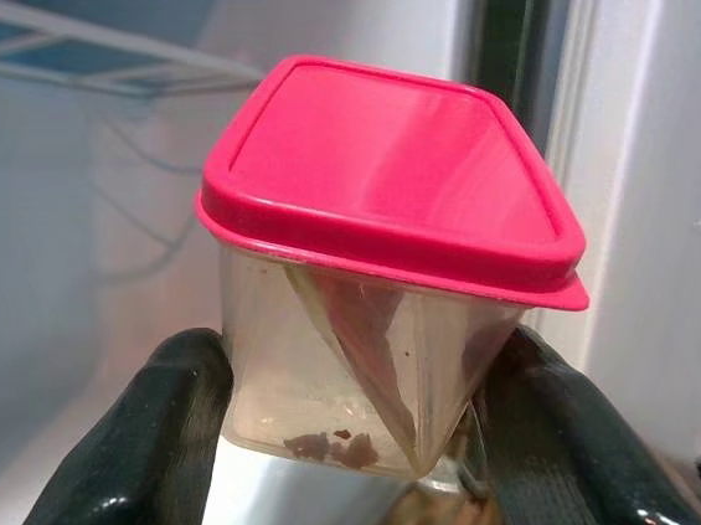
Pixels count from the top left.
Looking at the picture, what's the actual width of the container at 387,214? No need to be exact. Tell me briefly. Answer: Side to side, the width of the container at 387,214 is about 5 centimetres.
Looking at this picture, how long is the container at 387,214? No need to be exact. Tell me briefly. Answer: The longest measurement of the container at 387,214 is around 10 centimetres.
